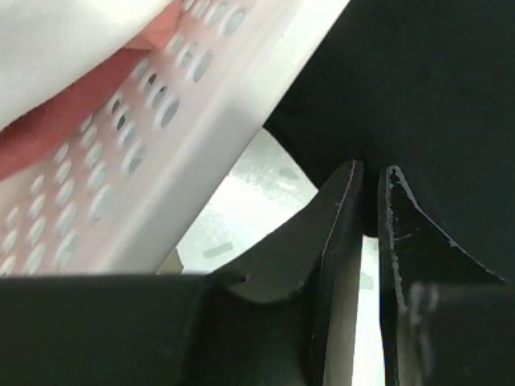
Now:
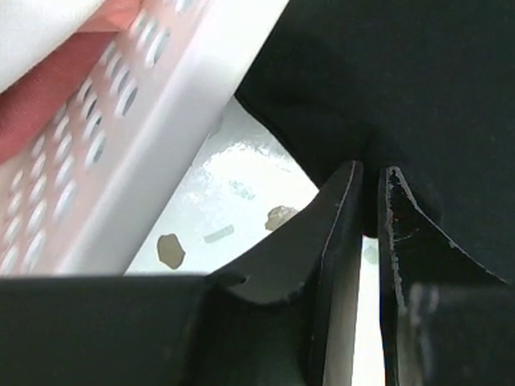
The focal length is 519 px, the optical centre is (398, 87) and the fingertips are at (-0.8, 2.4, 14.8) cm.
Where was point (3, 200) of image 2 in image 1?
[22, 203]
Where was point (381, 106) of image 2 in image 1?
[381, 135]
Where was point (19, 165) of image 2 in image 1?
[40, 169]
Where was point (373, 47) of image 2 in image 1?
[378, 78]
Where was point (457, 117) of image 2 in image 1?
[450, 150]
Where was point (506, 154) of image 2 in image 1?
[494, 189]
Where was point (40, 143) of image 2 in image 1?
[64, 150]
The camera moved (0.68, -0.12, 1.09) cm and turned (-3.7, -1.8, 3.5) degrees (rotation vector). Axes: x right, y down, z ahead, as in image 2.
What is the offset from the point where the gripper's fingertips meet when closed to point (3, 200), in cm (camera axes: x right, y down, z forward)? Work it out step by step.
Match in image 1: (22, 203)
Lens distortion: small
With the camera's turn undone = (22, 203) rotated by (3.7, 1.8, -3.5) degrees = (58, 188)
Parallax in x = 58 − 3 = 55 px
Pixels from centre = 58 − 398 = -340 px
Depth = (focal length × move right − pixels from centre × move ahead) / parallax = (519 × 0.68 − (-340) × 1.09) / 55 = (352.92 − (-370.6)) / 55 = 723.52 / 55 = 13.2 cm
Right of the camera ≈ -10.2 cm
Down from the camera ≈ 2.9 cm
Offset = (right, down, depth) − fingertips = (-10.2, 2.9, 13.2) − (-0.8, 2.4, 14.8) = (-9.4, 0.5, -1.6) cm
Between the fingers? no
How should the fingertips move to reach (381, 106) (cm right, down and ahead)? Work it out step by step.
Match in image 1: (381, 135)
Lens distortion: small
With the camera's turn undone = (381, 135) rotated by (3.7, 1.8, -3.5) degrees = (399, 102)
Parallax in x = 399 − 381 = 18 px
Pixels from centre = 399 − 398 = 1 px
Depth = (focal length × move right − pixels from centre × move ahead) / parallax = (519 × 0.68 − 1 × 1.09) / 18 = (352.92 − 1.09) / 18 = 351.83 / 18 = 19.5 cm
Right of the camera = (x − centre x) × depth / focal length = (381 − 398) × 19.5 / 519 = -0.6 cm
Down from the camera = (y − centre y) × depth / focal length = (106 − 87) × 19.5 / 519 = 0.7 cm
Offset = (right, down, depth) − fingertips = (-0.6, 0.7, 19.5) − (-0.8, 2.4, 14.8) = (0.2, -1.7, 4.7) cm
Between the fingers? no
